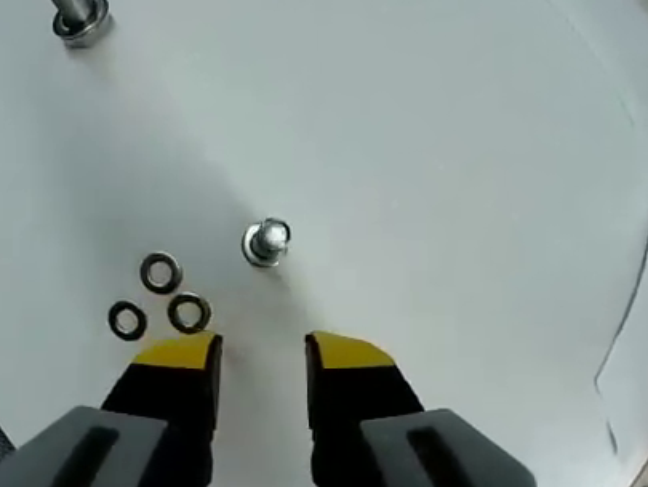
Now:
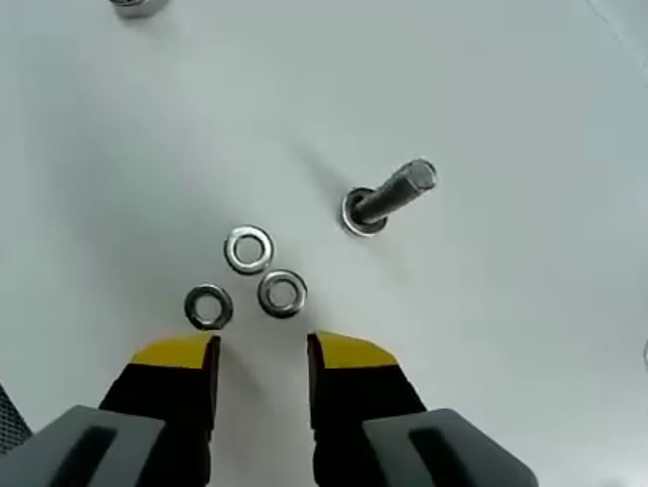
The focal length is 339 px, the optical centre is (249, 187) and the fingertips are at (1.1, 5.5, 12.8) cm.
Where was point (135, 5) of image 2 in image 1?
[78, 37]
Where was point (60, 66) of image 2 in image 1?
[14, 93]
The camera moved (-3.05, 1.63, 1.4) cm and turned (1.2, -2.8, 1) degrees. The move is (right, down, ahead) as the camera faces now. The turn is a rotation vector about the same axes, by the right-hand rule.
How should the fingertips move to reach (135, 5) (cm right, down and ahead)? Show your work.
Same point in image 1: (78, 37)
Lens distortion: large, but it mostly cancels out here
Corrected for the turn = (78, 37) rotated by (-1.2, 2.8, -1) degrees = (97, 51)
Parallax in y = 51 - 5 = 46 px
Pixels from centre = 51 - 187 = -136 px
Depth = (focal length · move down - pixels from centre · move ahead) / parallax = (339 · 1.63 - (-136) · 1.4) / 46 = (552.57 - (-190.4)) / 46 = 742.97 / 46 = 16.2 cm
Right of the camera ≈ -6.4 cm
Down from the camera ≈ -10.2 cm
From the fingertips = (right, down, depth) - fingertips = (-6.4, -10.2, 16.2) - (1.1, 5.5, 12.8) = (-7.5, -15.7, 3.4) cm
Between the fingers? no
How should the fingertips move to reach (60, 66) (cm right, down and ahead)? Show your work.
Same point in image 1: (14, 93)
Lens distortion: large, but it mostly cancels out here
Corrected for the turn = (14, 93) rotated by (-1.2, 2.8, -1) degrees = (37, 107)
Parallax in y = 107 - 66 = 41 px
Pixels from centre = 107 - 187 = -80 px
Depth = (focal length · move down - pixels from centre · move ahead) / parallax = (339 · 1.63 - (-80) · 1.4) / 41 = (552.57 - (-112)) / 41 = 664.57 / 41 = 16.2 cm
Right of the camera ≈ -10.8 cm
Down from the camera ≈ -6.9 cm
From the fingertips = (right, down, depth) - fingertips = (-10.8, -6.9, 16.2) - (1.1, 5.5, 12.8) = (-11.9, -12.4, 3.4) cm
Between the fingers? no
